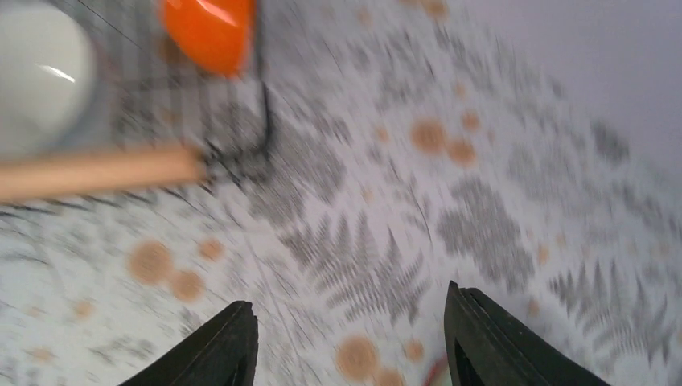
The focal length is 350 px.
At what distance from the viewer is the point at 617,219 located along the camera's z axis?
1.282 feet

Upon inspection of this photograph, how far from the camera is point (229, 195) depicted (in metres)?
0.338

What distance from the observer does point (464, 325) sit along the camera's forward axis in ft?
0.275

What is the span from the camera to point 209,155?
341 millimetres

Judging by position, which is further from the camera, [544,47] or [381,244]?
[544,47]

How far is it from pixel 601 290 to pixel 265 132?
0.400 m

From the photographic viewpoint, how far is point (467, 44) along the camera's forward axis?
401 millimetres

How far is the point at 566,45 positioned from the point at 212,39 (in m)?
0.356

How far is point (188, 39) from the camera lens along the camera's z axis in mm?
267

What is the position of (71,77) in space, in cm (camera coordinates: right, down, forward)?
(-22.8, -10.0, 28.8)

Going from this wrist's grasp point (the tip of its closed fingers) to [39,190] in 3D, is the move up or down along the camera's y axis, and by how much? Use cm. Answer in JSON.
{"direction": "up", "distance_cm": 3.6}

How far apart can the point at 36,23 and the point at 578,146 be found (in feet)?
1.737

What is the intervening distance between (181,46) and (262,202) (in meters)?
0.152

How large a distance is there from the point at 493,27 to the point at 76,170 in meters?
0.436

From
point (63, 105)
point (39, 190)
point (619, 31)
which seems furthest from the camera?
point (619, 31)

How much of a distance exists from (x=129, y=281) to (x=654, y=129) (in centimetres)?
56.2

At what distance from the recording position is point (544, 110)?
40.1cm

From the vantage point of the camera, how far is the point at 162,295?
0.316 meters

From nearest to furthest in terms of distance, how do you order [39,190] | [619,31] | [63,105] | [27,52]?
[39,190] < [27,52] < [63,105] < [619,31]

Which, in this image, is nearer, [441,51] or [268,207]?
[268,207]

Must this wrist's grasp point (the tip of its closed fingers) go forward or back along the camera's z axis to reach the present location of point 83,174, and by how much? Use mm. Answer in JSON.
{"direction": "forward", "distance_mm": 40}

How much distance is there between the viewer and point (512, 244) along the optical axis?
36.9cm

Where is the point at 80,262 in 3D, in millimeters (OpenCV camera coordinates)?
(-239, 60, 311)

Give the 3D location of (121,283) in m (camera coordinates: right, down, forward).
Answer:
(-0.203, 0.080, 0.313)

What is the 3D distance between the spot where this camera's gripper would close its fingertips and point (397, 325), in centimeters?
26.7

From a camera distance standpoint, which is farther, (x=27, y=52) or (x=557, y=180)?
(x=557, y=180)

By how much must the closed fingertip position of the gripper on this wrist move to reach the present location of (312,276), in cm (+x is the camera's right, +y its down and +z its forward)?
(-3.1, 4.4, 24.2)
